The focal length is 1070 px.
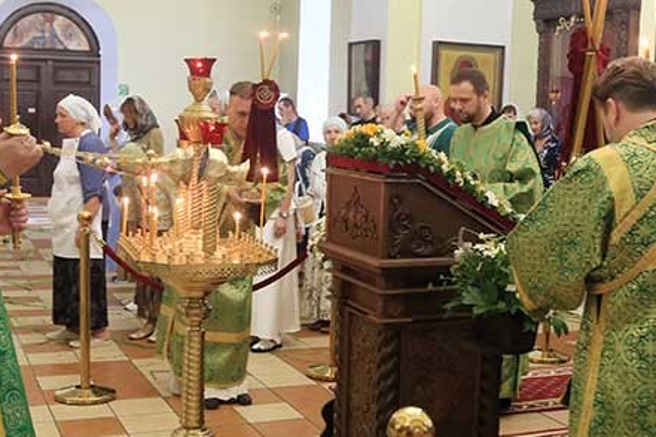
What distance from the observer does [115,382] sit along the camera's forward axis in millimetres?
6692

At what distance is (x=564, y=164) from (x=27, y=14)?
654 inches

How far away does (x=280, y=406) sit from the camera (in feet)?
20.3

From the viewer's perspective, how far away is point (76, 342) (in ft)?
25.6

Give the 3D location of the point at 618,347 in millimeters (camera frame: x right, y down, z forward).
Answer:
(762, 338, 2798)

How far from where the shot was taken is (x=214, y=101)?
7.10 m

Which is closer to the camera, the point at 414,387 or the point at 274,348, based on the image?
the point at 414,387

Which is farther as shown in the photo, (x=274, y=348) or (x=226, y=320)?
(x=274, y=348)

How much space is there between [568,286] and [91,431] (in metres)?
3.53

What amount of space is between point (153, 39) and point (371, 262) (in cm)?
1539

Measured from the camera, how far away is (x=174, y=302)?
19.8 feet

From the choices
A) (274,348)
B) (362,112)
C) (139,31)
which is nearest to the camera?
(274,348)

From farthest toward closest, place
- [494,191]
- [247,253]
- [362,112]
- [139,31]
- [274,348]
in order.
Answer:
[139,31] > [362,112] > [274,348] > [494,191] > [247,253]

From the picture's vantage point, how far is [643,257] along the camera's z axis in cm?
276

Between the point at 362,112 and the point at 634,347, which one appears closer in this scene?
the point at 634,347

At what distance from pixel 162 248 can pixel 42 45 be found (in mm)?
15984

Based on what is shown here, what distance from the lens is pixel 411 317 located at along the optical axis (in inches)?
172

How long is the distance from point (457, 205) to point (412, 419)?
2335 millimetres

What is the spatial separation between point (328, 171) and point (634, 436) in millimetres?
2437

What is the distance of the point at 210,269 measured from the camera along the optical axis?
3967 mm

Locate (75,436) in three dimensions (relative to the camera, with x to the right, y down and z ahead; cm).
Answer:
(-131, 113, 556)

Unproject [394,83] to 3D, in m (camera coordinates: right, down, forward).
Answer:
(0.83, -1.66, 13.22)

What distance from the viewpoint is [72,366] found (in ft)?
23.2
